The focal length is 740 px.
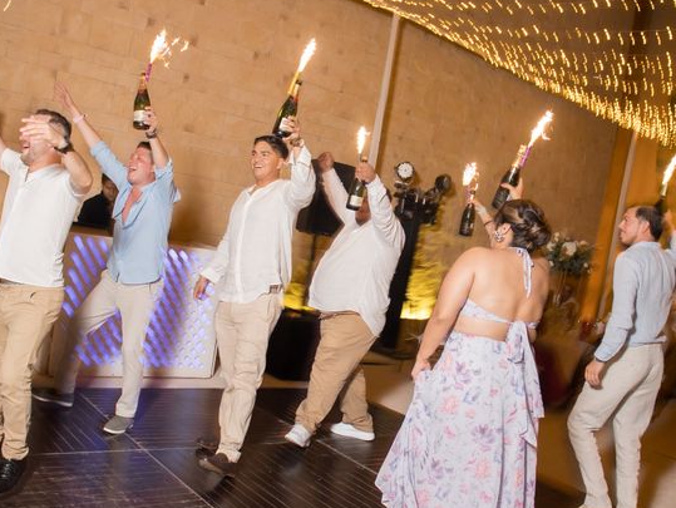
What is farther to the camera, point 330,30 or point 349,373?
point 330,30

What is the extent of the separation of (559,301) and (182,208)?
3.82 meters

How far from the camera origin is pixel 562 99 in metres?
10.1

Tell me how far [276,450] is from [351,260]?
4.02 ft

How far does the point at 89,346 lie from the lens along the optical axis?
502 centimetres

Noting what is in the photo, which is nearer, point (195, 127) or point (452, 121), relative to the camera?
point (195, 127)

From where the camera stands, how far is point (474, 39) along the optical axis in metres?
8.40

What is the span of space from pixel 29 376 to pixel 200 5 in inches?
159

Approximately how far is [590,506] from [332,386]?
5.24 ft

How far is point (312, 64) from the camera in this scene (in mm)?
7086

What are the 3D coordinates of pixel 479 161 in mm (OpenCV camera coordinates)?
(1738, -1138, 9122)

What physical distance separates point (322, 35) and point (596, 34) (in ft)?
15.8

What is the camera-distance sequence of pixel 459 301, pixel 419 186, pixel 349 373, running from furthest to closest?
1. pixel 419 186
2. pixel 349 373
3. pixel 459 301

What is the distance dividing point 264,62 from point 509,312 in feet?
14.9

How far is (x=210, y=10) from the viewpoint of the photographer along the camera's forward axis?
6.32 meters

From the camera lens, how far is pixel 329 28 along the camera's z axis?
713 centimetres

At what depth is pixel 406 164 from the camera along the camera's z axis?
306 inches

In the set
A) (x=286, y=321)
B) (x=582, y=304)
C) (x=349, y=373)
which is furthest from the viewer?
(x=582, y=304)

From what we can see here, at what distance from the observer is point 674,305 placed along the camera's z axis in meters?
7.29

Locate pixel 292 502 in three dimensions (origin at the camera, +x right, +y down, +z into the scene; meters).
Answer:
(-0.22, 1.23, 3.66)

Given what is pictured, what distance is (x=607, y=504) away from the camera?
4038 mm

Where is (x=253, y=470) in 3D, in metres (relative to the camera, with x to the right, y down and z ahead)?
(-0.45, 1.16, 3.97)
